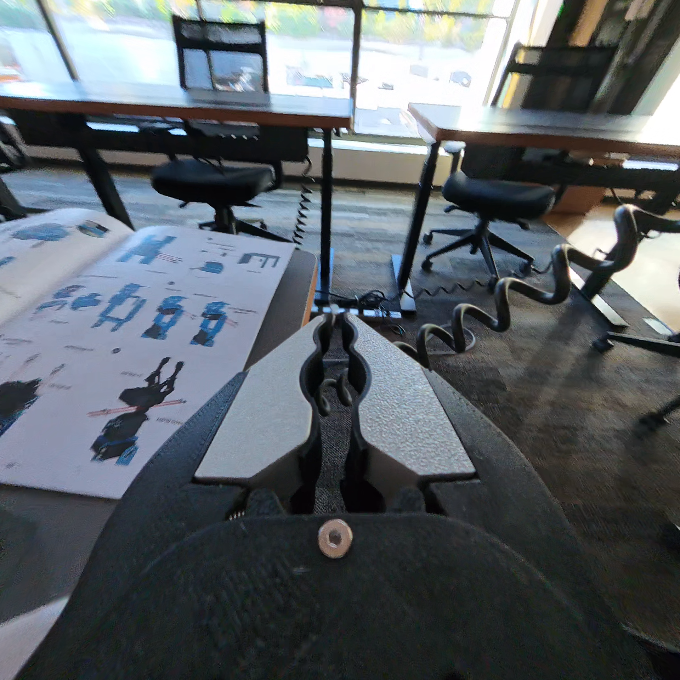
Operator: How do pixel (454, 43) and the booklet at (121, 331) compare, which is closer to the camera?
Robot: booklet at (121, 331)
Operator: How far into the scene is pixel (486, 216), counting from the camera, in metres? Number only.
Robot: 1.49
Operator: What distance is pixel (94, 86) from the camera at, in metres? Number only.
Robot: 1.09
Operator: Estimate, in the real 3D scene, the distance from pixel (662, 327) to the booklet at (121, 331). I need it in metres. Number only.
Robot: 2.16
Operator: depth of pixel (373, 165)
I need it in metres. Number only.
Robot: 2.65
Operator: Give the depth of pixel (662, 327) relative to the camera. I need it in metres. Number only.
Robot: 1.43
